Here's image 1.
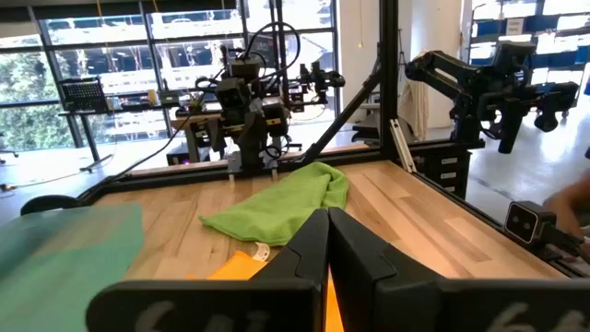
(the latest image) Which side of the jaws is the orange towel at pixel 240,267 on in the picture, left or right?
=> left
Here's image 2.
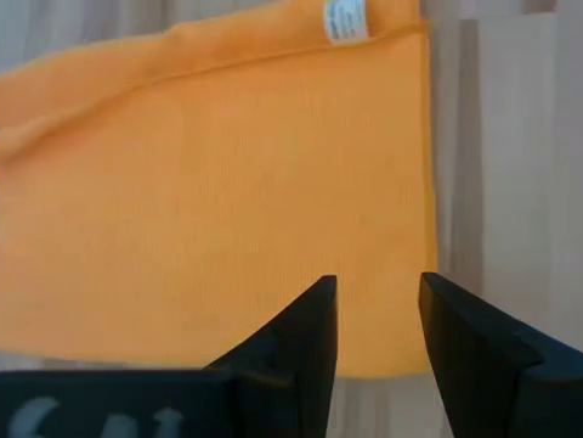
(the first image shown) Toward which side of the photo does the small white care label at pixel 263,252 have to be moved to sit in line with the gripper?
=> right
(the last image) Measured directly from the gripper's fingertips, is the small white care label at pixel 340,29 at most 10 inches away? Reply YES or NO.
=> YES
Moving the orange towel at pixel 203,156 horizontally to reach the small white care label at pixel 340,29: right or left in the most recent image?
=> right
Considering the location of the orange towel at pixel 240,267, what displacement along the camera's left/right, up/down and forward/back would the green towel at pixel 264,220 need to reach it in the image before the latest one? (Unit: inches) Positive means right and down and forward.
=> (-0.9, +1.9, -3.3)
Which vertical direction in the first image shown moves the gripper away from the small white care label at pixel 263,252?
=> up
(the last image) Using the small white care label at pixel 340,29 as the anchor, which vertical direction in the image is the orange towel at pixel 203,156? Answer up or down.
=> down
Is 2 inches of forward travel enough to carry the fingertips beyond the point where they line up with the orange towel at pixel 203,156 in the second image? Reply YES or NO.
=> NO
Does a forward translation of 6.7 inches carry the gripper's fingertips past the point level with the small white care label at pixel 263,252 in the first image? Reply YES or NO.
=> NO
